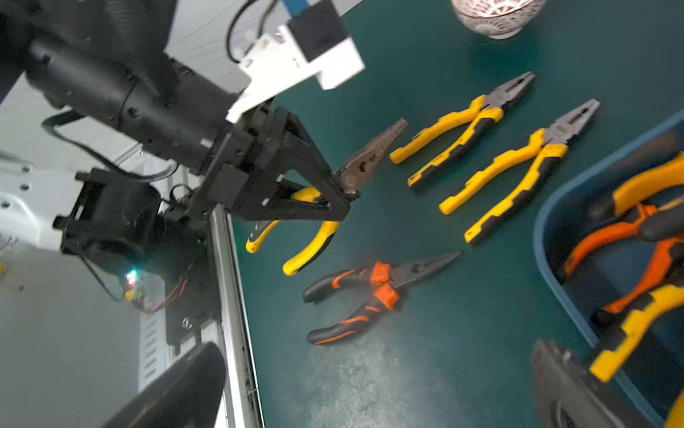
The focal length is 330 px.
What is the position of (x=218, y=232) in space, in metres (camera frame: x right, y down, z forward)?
(-0.166, 0.020, 0.470)

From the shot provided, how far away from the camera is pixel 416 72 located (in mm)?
436

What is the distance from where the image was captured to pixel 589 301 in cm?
25.3

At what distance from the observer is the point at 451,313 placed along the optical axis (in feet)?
0.978

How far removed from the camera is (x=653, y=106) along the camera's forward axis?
0.934 ft

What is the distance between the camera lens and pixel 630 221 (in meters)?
0.241

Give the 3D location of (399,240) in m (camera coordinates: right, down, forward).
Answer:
(0.063, 0.025, 0.348)

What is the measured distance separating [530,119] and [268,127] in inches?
11.21

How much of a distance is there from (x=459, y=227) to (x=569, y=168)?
4.61 inches

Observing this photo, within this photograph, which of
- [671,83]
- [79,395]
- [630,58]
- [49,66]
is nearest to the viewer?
[49,66]

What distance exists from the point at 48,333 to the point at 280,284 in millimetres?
403

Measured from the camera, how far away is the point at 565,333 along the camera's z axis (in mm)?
255

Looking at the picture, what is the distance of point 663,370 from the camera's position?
220 millimetres

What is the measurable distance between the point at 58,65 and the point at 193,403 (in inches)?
7.32

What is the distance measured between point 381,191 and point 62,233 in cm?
31.0

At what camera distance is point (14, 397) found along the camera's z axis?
0.516 metres

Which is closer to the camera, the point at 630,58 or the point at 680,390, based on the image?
the point at 680,390

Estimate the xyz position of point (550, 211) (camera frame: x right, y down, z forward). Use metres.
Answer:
(0.153, -0.002, 0.229)

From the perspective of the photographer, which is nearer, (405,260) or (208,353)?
(208,353)

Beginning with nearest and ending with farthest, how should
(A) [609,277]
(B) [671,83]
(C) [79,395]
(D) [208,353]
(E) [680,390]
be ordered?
(D) [208,353] < (E) [680,390] < (A) [609,277] < (B) [671,83] < (C) [79,395]

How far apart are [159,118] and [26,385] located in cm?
52.2

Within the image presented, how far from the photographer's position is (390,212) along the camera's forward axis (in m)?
0.367
